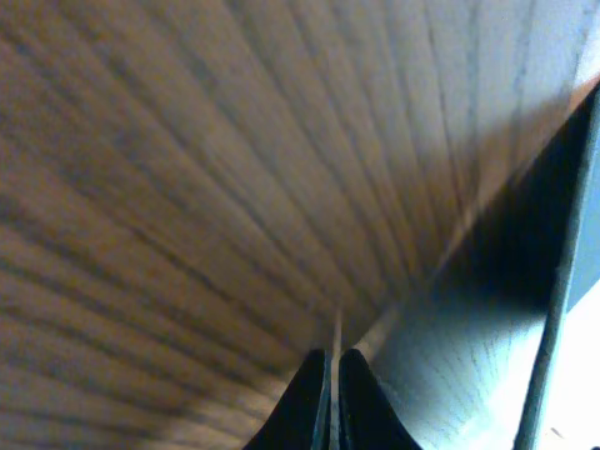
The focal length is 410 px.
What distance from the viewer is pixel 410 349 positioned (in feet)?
0.43

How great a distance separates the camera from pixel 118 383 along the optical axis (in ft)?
0.22

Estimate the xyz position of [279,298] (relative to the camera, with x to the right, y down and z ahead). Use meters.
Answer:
(-0.004, 0.014, 0.078)

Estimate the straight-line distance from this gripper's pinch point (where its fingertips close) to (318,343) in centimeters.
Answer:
0.7

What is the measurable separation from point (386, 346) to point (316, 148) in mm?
77

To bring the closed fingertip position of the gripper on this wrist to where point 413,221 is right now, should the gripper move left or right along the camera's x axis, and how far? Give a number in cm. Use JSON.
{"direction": "right", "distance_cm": 1.9}

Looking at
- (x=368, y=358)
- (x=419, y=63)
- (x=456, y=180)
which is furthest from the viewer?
(x=368, y=358)

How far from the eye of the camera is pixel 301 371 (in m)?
0.08

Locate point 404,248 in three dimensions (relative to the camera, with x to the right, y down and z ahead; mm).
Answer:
(25, 5, 94)

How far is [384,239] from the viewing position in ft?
0.29

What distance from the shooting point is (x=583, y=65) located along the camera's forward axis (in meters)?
0.09

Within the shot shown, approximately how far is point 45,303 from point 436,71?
67 millimetres

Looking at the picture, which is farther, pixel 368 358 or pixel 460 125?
pixel 368 358

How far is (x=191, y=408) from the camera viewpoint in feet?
0.27

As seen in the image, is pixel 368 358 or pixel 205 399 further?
pixel 368 358

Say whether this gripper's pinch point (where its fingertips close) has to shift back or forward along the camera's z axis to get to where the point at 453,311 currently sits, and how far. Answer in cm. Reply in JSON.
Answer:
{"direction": "forward", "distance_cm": 4.0}

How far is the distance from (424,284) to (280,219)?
0.198ft

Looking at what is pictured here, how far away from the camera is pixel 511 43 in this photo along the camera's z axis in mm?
74

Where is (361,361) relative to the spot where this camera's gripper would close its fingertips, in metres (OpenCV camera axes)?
(0.006, -0.006, -0.012)

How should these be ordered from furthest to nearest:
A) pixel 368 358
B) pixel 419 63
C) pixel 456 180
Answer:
pixel 368 358 → pixel 456 180 → pixel 419 63

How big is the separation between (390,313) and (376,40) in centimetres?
7.3

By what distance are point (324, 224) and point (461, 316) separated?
0.09 metres

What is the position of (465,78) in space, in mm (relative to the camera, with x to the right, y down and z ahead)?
(30, -27, 72)

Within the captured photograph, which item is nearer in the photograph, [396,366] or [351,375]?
[351,375]

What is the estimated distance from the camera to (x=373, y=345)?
0.371ft

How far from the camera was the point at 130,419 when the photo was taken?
0.241 ft

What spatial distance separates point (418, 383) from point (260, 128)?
134 millimetres
